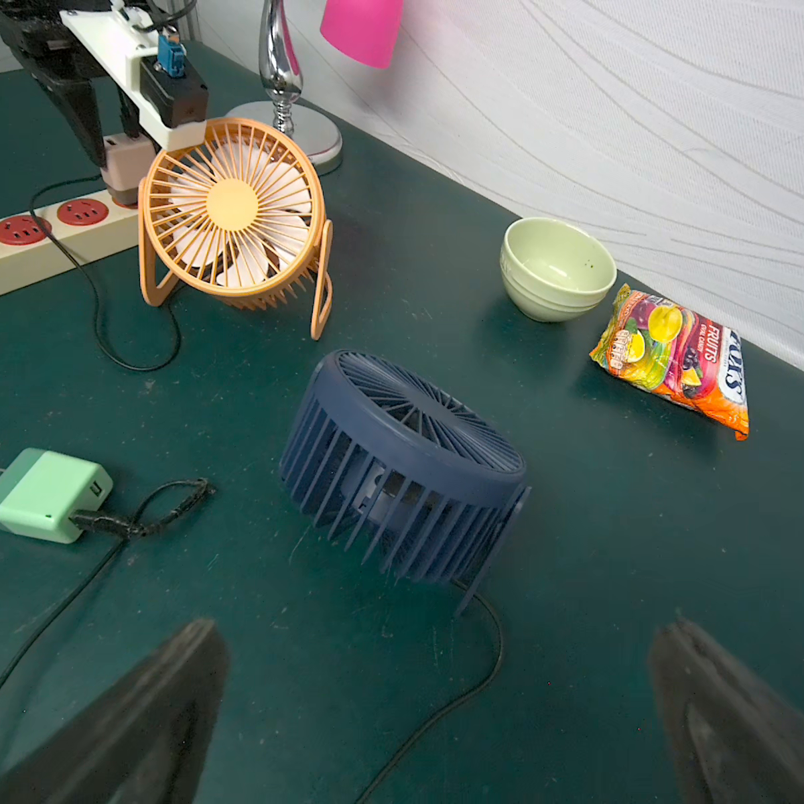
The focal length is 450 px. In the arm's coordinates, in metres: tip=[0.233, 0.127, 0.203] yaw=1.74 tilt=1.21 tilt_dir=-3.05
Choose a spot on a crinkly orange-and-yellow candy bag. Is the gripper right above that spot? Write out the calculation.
Crinkly orange-and-yellow candy bag: pixel (668, 350)
Spot straight below the gripper: (361, 761)
Offset right in the picture ~ 0.255 m
Offset up in the picture ~ 0.297 m
Picture right, in the arm's axes = (cos(yaw), sin(yaw)) = (cos(1.74), sin(1.74)) = (-0.168, 0.986)
Picture up, in the arm's axes = (-sin(yaw), cos(yaw)) = (-0.986, -0.168)
Move = offset right * picture right + offset up * picture up = 0.255 * (-0.168, 0.986) + 0.297 * (-0.986, -0.168) = (-0.336, 0.202) m
Target = tip + move = (0.233, 0.127) + (-0.336, 0.202) = (-0.103, 0.329) m
Length of the move = sqrt((-0.336)**2 + 0.202**2) = 0.392 m
Lined up (within 0.02 m)? 0.392 >= 0.02, so no
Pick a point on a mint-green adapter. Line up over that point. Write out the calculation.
Mint-green adapter: pixel (51, 484)
Spot straight below the gripper: (361, 761)
Offset right in the picture ~ -0.195 m
Offset up in the picture ~ 0.111 m
Picture right, in the arm's axes = (cos(yaw), sin(yaw)) = (cos(1.74), sin(1.74)) = (-0.168, 0.986)
Picture up, in the arm's axes = (-sin(yaw), cos(yaw)) = (-0.986, -0.168)
Move = offset right * picture right + offset up * picture up = -0.195 * (-0.168, 0.986) + 0.111 * (-0.986, -0.168) = (-0.077, -0.211) m
Target = tip + move = (0.233, 0.127) + (-0.077, -0.211) = (0.156, -0.084) m
Length of the move = sqrt((-0.077)**2 + (-0.211)**2) = 0.225 m
Lined up before moving (within 0.02 m)? 0.225 >= 0.02, so no
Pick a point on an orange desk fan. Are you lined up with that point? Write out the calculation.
Orange desk fan: pixel (235, 224)
Spot straight below the gripper: (361, 761)
Offset right in the picture ~ -0.142 m
Offset up in the picture ~ 0.302 m
Picture right, in the arm's axes = (cos(yaw), sin(yaw)) = (cos(1.74), sin(1.74)) = (-0.168, 0.986)
Picture up, in the arm's axes = (-sin(yaw), cos(yaw)) = (-0.986, -0.168)
Move = offset right * picture right + offset up * picture up = -0.142 * (-0.168, 0.986) + 0.302 * (-0.986, -0.168) = (-0.274, -0.191) m
Target = tip + move = (0.233, 0.127) + (-0.274, -0.191) = (-0.041, -0.064) m
Length of the move = sqrt((-0.274)**2 + (-0.191)**2) = 0.334 m
Lined up (within 0.02 m)? 0.334 >= 0.02, so no
